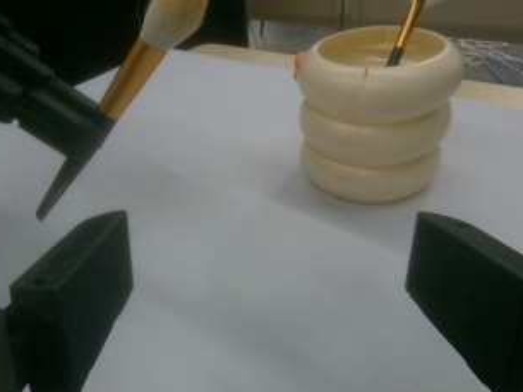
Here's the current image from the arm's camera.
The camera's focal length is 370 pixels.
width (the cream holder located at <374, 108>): 9.6 centimetres
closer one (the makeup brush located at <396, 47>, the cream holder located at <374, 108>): the cream holder
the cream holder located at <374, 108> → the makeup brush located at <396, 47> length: 7.0 centimetres
